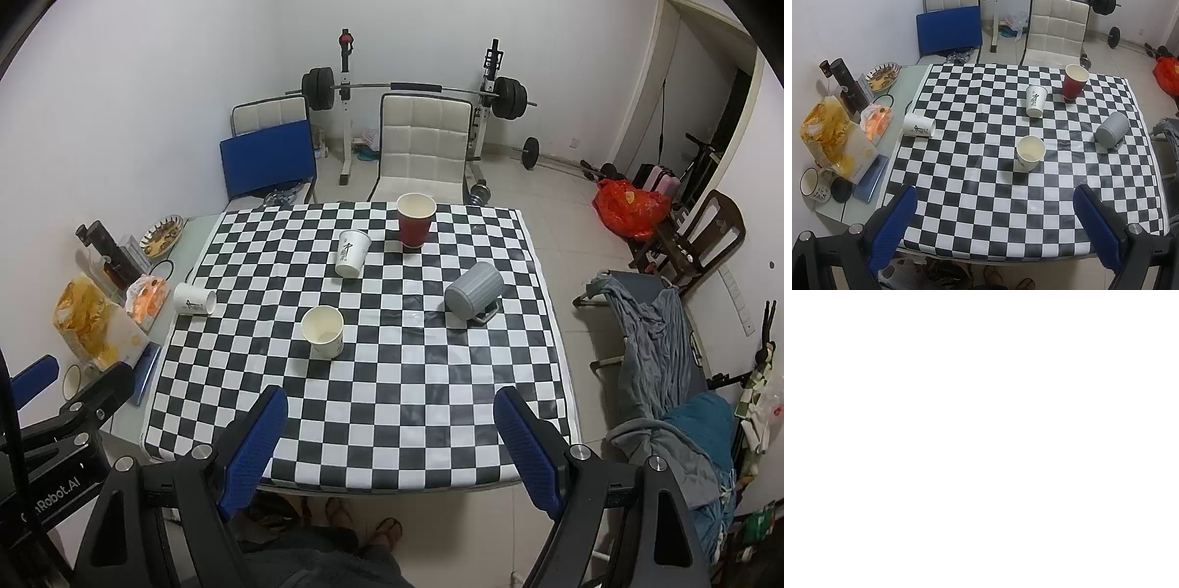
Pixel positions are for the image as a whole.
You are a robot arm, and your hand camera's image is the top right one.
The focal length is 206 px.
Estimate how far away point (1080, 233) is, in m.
0.45
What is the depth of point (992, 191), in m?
0.52
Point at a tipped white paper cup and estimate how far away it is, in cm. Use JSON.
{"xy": [919, 126], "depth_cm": 57.2}
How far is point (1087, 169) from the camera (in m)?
0.55
